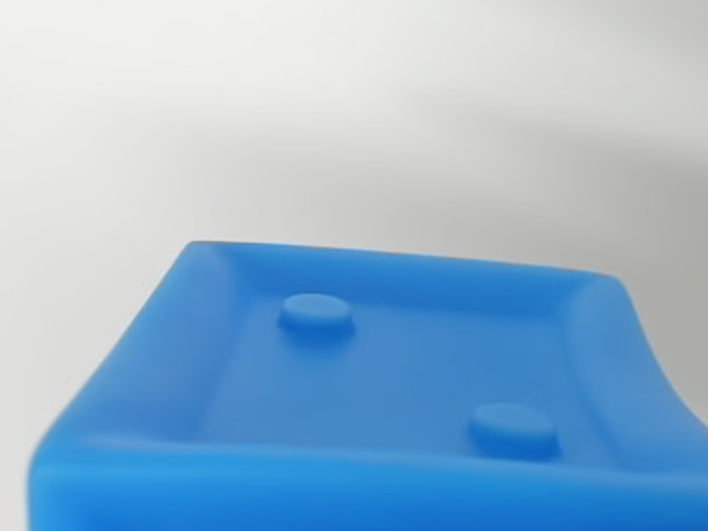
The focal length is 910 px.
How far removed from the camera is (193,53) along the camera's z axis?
0.230 m

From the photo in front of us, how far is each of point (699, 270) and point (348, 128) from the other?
3.94 inches

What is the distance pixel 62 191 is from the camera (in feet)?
0.796

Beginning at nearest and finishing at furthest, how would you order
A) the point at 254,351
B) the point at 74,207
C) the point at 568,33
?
the point at 254,351 < the point at 568,33 < the point at 74,207

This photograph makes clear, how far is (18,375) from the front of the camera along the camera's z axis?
0.849 ft

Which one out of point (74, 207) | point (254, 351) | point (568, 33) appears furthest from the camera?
point (74, 207)

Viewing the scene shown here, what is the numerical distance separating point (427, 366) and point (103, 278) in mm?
177

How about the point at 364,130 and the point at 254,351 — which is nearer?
the point at 254,351

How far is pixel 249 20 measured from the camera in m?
0.227

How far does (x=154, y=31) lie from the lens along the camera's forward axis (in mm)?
229

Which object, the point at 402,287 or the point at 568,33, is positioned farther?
the point at 568,33

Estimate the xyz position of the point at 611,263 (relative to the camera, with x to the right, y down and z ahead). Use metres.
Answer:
(0.068, 0.000, 0.239)

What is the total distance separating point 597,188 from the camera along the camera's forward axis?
0.233 meters

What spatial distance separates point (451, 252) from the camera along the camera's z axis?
9.47 inches

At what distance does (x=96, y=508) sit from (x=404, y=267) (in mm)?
46

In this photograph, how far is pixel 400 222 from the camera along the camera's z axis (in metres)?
0.239

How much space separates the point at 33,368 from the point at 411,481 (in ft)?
0.689

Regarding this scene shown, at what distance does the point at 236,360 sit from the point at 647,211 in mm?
174

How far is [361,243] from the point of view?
0.792 ft

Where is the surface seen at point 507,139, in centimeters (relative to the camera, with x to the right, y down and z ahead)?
(3.9, -3.2, 23.1)

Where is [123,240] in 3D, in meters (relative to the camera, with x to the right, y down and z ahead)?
(-0.061, -0.007, 0.245)

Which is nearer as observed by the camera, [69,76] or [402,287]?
[402,287]

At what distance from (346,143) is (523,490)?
0.172 metres
